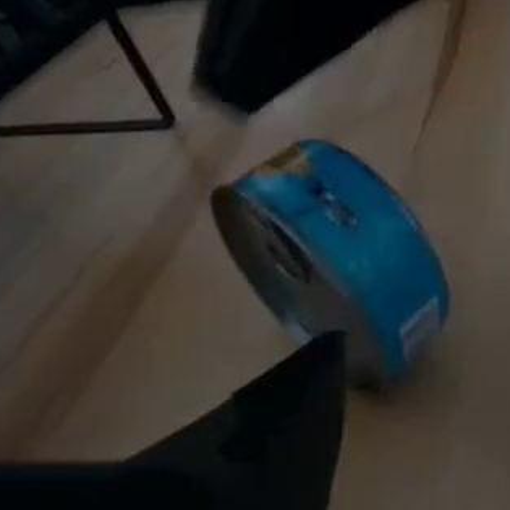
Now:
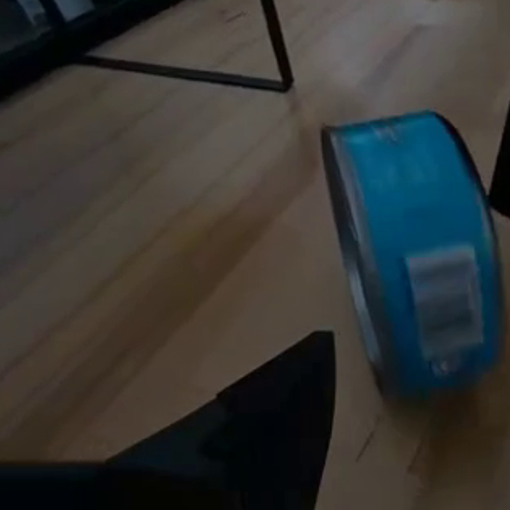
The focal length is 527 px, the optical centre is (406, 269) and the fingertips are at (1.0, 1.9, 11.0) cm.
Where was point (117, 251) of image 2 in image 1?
[31, 311]
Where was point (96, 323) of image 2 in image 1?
[21, 379]
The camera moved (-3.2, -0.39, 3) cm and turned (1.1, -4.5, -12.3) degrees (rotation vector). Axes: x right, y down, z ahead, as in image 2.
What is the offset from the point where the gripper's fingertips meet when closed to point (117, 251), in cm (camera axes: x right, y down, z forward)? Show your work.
In image 1: (31, 311)
Lens distortion: small, but the shift is too small to rely on once the turn is undone
Depth by eye ≈ 24.3 cm
Right of the camera ≈ -13.5 cm
Down from the camera ≈ -0.8 cm
Offset = (right, down, depth) - fingertips = (-13.5, -0.8, 24.3) - (1.0, 1.9, 11.0) = (-14.5, -2.7, 13.3) cm
Would closing now pinch that exact spot? no
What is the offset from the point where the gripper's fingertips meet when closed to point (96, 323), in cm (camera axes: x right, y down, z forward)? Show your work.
In image 1: (21, 379)
Lens distortion: small, but the shift is too small to rely on once the turn is undone
Depth by eye ≈ 21.3 cm
Right of the camera ≈ -12.7 cm
Down from the camera ≈ 2.2 cm
Offset = (right, down, depth) - fingertips = (-12.7, 2.2, 21.3) - (1.0, 1.9, 11.0) = (-13.7, 0.3, 10.3) cm
Would closing now pinch that exact spot? no
